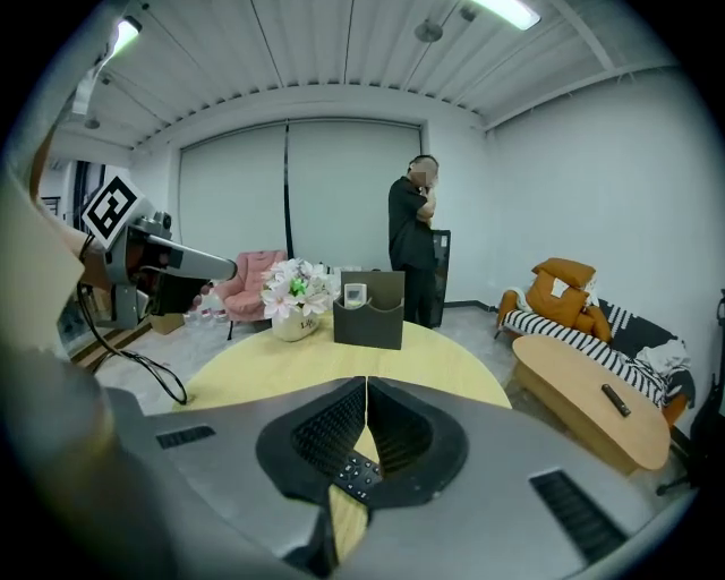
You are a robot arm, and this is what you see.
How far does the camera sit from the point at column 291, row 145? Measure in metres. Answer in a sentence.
Looking through the camera, the point at column 291, row 145 is about 1.675 m away.
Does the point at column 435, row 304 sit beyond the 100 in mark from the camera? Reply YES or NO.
NO.
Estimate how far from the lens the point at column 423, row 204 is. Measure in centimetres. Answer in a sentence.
The estimated depth of the point at column 423, row 204 from the camera is 101.2 cm.
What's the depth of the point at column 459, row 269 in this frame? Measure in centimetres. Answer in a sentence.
Relative to the camera, the point at column 459, row 269 sits at a depth of 221.8 cm.
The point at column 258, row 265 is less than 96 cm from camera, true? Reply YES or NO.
NO.
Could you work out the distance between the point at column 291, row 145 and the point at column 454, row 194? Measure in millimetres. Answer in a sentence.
As the crow flies, the point at column 291, row 145 to the point at column 454, row 194 is 2177 mm.
